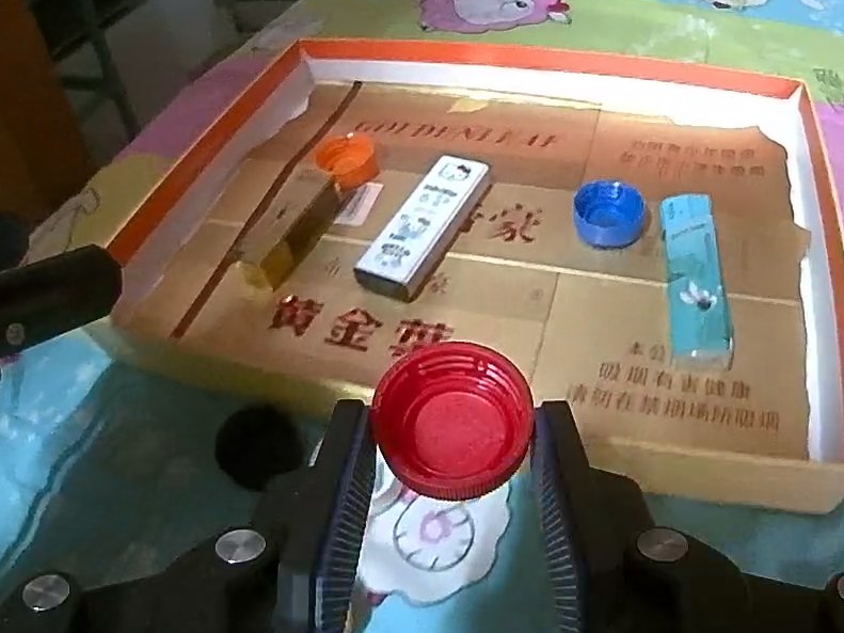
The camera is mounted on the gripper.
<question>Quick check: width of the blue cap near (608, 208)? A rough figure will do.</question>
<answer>Roughly 3 centimetres.</answer>
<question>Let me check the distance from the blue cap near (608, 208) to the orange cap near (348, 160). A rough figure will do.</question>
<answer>Roughly 13 centimetres.</answer>
